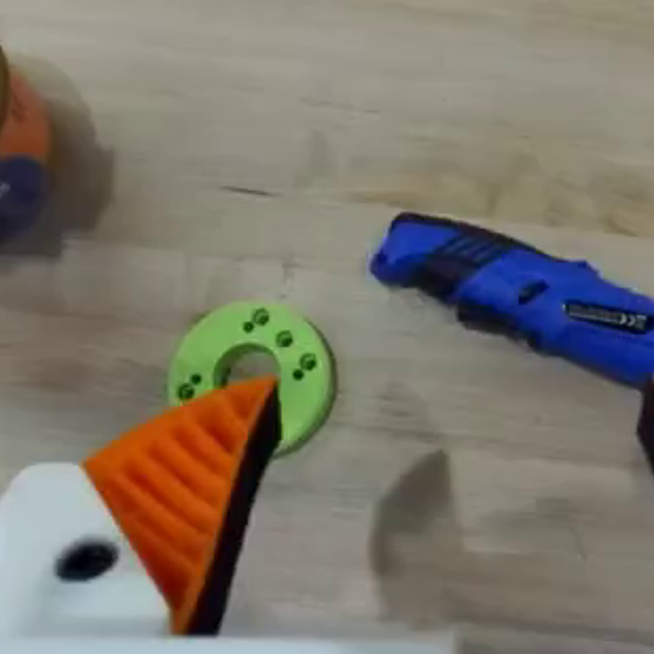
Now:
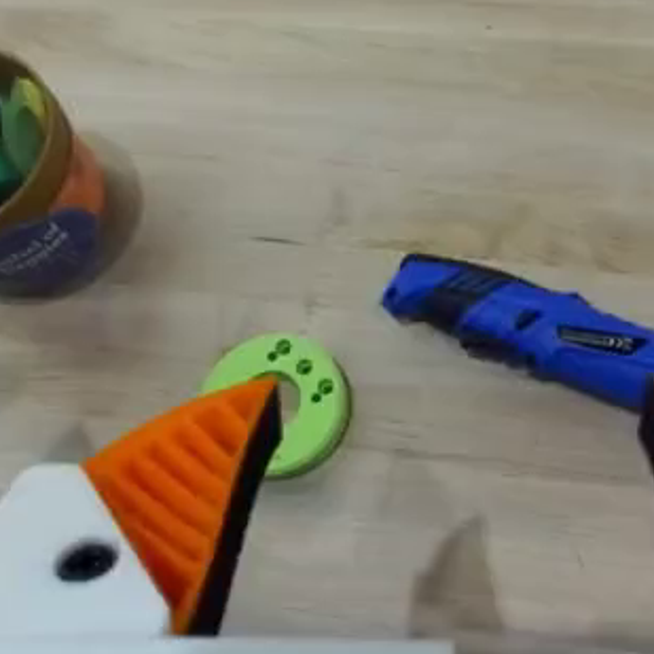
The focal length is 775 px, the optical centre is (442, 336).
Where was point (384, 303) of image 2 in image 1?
[372, 269]
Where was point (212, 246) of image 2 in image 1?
[176, 197]
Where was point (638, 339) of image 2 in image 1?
[652, 317]
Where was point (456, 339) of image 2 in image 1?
[451, 308]
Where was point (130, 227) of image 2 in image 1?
[81, 172]
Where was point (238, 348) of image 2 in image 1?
[209, 316]
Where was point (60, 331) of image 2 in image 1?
[7, 292]
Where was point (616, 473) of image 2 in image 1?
[623, 456]
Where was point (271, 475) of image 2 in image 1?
hidden
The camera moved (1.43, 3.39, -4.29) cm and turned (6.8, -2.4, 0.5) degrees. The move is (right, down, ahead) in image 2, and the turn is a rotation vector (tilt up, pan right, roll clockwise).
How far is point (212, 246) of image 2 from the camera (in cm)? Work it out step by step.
In image 1: (176, 197)
Lens distortion: small
Corrected for the turn = (176, 197) rotated by (-6.8, 2.4, -0.5) degrees = (214, 294)
Shift in y = 294 − 246 = 48 px
Pixels from centre = 294 − 336 = -42 px
Depth = (focal length × move down − pixels from centre × move ahead) ÷ shift = (775 × 3.39 − (-42) × (-4.29)) ÷ 48 = (2627.25 − 180.18) ÷ 48 = 2447.07 ÷ 48 = 51.0 cm
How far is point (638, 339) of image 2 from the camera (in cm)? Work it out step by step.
In image 1: (652, 317)
Lens distortion: small
Corrected for the turn = (652, 317) rotated by (-6.8, 2.4, -0.5) degrees = (688, 408)
Shift in y = 408 − 339 = 69 px
Pixels from centre = 408 − 336 = 72 px
Depth = (focal length × move down − pixels from centre × move ahead) ÷ shift = (775 × 3.39 − 72 × (-4.29)) ÷ 69 = (2627.25 − (-308.88)) ÷ 69 = 2936.13 ÷ 69 = 42.6 cm
